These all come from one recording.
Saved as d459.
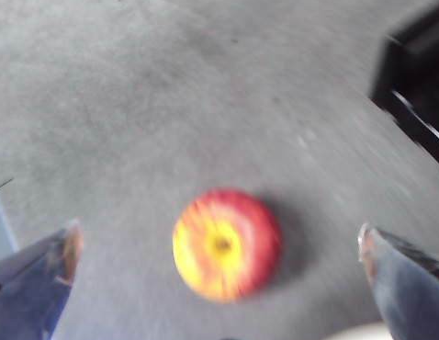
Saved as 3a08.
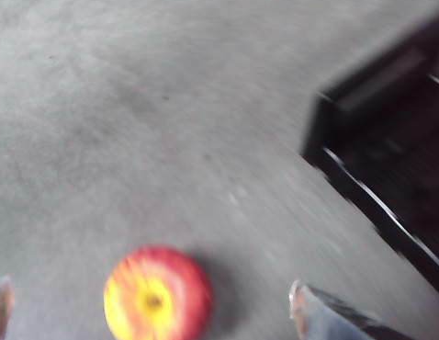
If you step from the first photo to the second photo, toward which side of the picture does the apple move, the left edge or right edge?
left edge

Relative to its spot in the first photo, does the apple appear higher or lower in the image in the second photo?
lower

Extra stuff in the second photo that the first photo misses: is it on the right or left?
right

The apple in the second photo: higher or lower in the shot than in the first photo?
lower

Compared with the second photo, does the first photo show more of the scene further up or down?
down

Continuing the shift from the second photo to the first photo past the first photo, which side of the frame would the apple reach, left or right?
right

